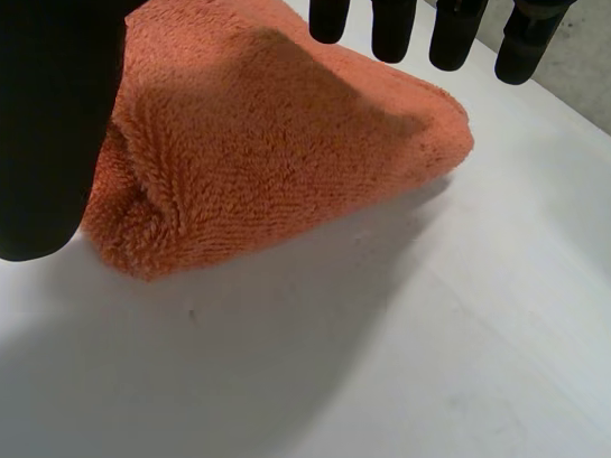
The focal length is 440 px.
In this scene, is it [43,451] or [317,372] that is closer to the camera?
[43,451]

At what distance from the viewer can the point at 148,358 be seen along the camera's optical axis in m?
0.12

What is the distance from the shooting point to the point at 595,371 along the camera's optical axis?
0.643 ft

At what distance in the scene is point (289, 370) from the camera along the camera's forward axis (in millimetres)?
131

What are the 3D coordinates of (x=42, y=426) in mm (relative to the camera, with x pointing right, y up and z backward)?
(-59, -44, -99)

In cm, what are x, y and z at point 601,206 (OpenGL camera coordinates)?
(23.7, 1.8, -34.8)

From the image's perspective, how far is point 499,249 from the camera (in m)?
0.23

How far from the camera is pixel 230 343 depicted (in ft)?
0.42

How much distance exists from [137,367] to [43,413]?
0.87 inches

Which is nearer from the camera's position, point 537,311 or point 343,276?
point 343,276

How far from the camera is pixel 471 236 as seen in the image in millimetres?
227

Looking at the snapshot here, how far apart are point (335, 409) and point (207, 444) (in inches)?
1.51

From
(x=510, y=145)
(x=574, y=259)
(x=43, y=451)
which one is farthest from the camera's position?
(x=510, y=145)

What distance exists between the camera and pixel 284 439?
0.12m

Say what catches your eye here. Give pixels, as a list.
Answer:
- orange terry towel [279, 145]

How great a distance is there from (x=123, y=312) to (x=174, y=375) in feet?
0.07

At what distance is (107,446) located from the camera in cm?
10.0

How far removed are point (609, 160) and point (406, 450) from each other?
48.3cm
